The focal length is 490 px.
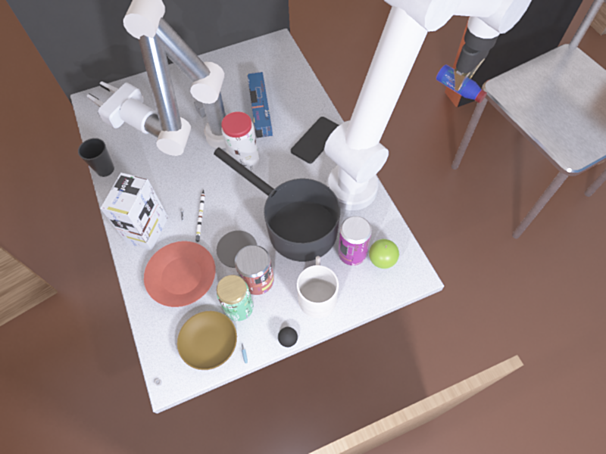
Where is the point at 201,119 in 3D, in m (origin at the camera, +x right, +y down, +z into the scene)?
(-0.279, -0.296, 1.329)

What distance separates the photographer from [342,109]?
221.8cm

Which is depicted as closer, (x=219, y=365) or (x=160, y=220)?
(x=219, y=365)

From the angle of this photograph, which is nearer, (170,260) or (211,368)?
(211,368)

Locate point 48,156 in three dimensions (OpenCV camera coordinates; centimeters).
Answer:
(-111.8, -31.1, 212.7)

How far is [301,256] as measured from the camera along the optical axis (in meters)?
1.09

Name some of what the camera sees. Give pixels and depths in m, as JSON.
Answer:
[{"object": "mug", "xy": [317, 290], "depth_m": 1.078}, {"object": "bottle", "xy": [466, 86], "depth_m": 1.191}, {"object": "phone", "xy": [313, 140], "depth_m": 1.275}, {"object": "jar", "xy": [240, 138], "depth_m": 1.121}]

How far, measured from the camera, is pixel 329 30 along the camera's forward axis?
2.47m

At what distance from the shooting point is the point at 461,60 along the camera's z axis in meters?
1.10

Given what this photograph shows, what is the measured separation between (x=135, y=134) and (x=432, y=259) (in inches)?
45.34

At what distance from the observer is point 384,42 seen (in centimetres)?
86.1

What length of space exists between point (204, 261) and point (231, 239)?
82 millimetres

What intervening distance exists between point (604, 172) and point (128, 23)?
173.8 centimetres

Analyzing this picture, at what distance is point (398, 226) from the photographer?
3.792 feet

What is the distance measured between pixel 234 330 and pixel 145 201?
33.8 centimetres

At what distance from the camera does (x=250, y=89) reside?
4.344 feet

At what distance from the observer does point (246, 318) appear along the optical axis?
1.05m
